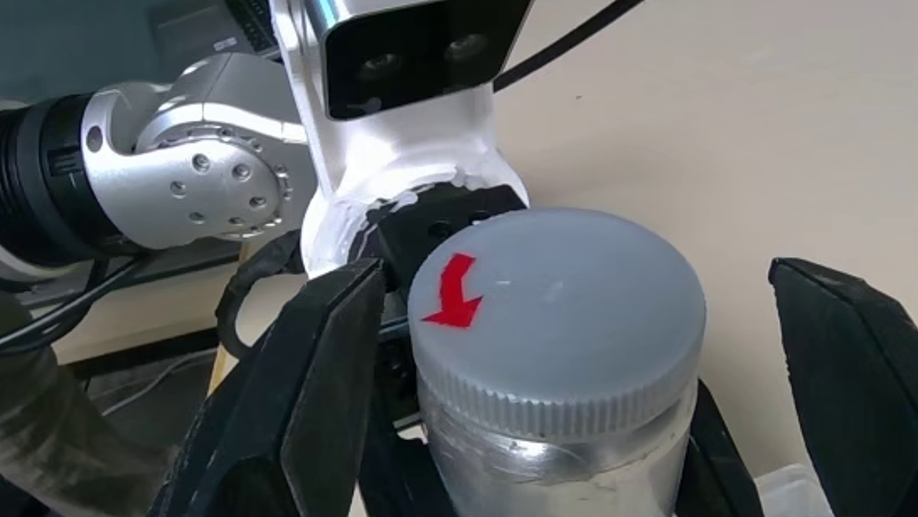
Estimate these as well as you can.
Estimate the round grey cap's real width, not how big it looks in the image. [centimetres]
4.7 cm.
